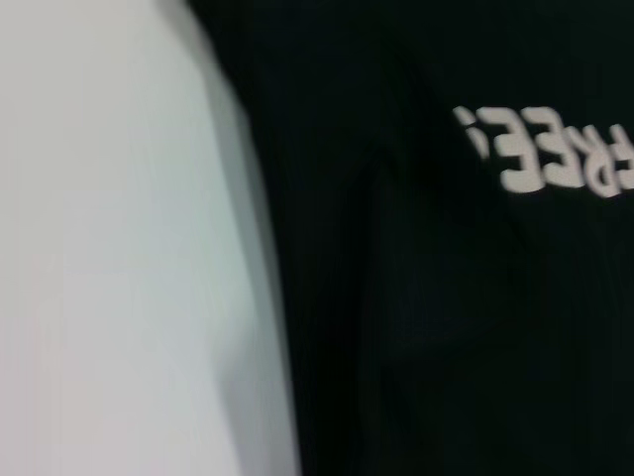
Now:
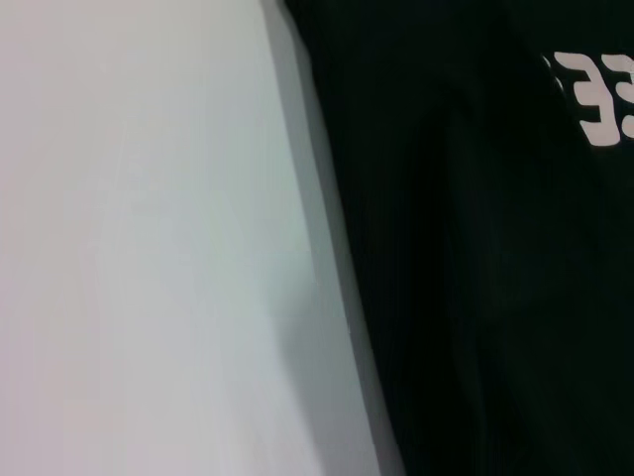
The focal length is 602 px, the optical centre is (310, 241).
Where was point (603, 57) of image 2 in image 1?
[526, 109]
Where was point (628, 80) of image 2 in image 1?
[549, 130]
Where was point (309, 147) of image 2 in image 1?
[247, 202]
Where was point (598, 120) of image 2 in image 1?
[520, 169]
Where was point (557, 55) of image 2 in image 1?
[481, 109]
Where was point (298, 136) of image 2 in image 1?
[237, 193]
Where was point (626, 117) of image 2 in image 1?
[548, 165]
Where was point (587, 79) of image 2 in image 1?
[510, 132]
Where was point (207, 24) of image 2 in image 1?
[150, 92]
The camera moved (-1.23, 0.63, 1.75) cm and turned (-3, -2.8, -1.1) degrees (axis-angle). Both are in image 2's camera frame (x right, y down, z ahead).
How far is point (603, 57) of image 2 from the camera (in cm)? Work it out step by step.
Same point in image 1: (526, 109)
Lens distortion: small
Without the rotation = (526, 109) rotated by (3, 2.8, 1.1) degrees = (566, 77)
Shift in x = 566 - 603 = -37 px
Pixels from centre = 566 - 310 = 256 px
Depth = (focal length * move right - pixels from centre * move ahead) / shift = (602 * (-1.23) - 256 * 1.75) / (-37) = (-740.46 - 448) / (-37) = -1188.46 / (-37) = 32.1 cm
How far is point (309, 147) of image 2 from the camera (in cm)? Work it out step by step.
Same point in image 1: (247, 202)
Lens distortion: small
Without the rotation = (247, 202) rotated by (3, 2.8, 1.1) degrees = (277, 169)
Shift in x = 277 - 309 = -32 px
Pixels from centre = 277 - 310 = -33 px
Depth = (focal length * move right - pixels from centre * move ahead) / shift = (602 * (-1.23) - (-33) * 1.75) / (-32) = (-740.46 - (-57.75)) / (-32) = -682.71 / (-32) = 21.3 cm
